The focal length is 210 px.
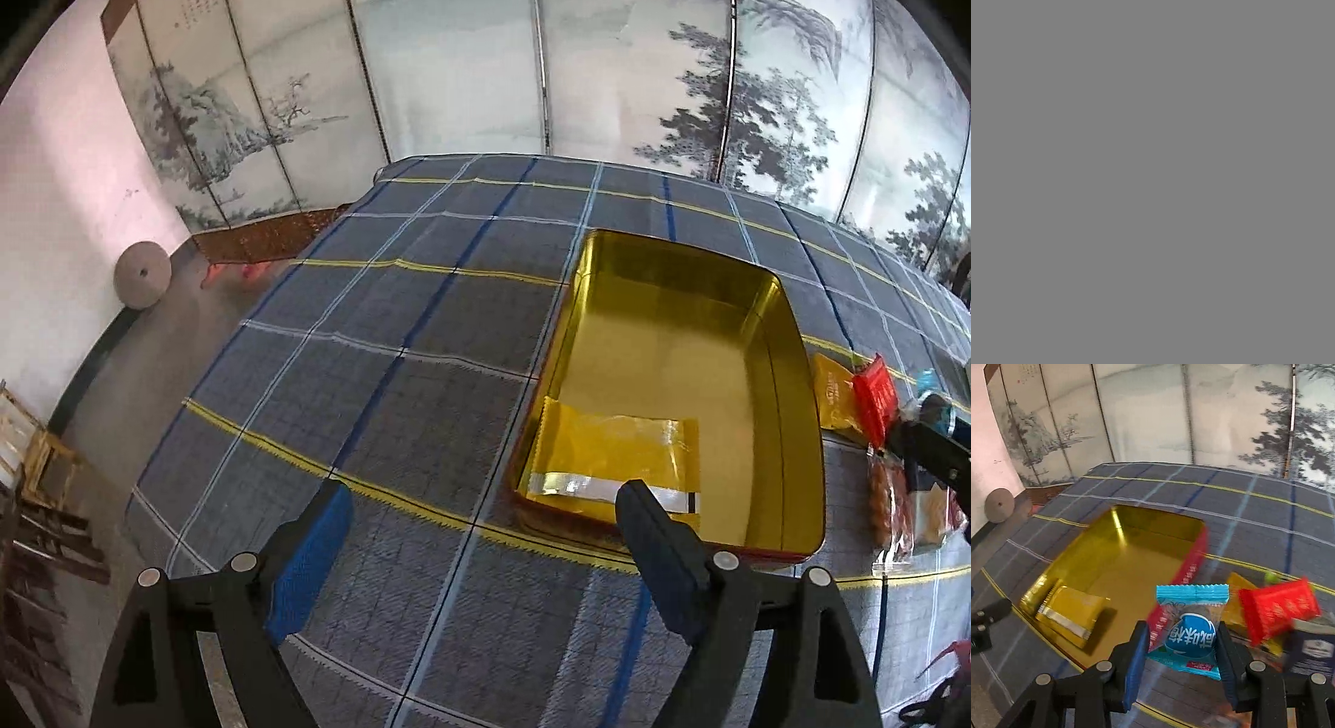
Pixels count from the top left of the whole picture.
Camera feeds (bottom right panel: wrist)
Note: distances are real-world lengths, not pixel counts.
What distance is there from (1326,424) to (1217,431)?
0.522 metres

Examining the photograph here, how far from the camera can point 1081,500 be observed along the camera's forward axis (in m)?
0.533

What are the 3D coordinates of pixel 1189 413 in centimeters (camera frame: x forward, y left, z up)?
(88.1, -15.3, 66.3)

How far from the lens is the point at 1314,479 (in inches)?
28.91

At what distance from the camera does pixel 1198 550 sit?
261 millimetres

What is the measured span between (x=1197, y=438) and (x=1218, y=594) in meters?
1.042

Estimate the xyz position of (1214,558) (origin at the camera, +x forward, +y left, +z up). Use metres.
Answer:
(0.293, -0.088, -0.017)

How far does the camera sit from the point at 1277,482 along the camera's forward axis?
44.6 centimetres

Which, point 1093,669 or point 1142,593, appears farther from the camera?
point 1142,593

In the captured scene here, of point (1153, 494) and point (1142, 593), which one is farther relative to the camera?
point (1153, 494)

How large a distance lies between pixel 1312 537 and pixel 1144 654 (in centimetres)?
34.7

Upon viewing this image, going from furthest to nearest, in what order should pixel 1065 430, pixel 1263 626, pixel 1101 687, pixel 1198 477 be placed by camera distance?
1. pixel 1065 430
2. pixel 1198 477
3. pixel 1263 626
4. pixel 1101 687

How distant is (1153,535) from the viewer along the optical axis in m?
0.354

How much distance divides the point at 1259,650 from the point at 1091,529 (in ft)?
0.962

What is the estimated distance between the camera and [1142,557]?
32.0cm

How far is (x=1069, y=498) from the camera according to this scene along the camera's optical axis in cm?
56.4

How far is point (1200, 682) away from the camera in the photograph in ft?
0.561
